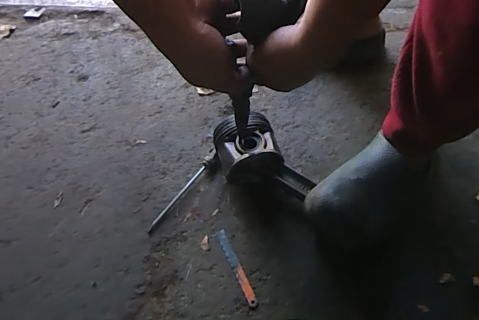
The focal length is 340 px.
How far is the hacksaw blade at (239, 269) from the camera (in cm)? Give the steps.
Opposite edges: (218, 230), (256, 307)
True size ≈ 12.0 cm
Size in the image = √((256 - 218)² + (307 - 230)²) = 86 px
Depth = focal length · true size / size in the image = 340 · 12.0 / 86 = 47.4 cm
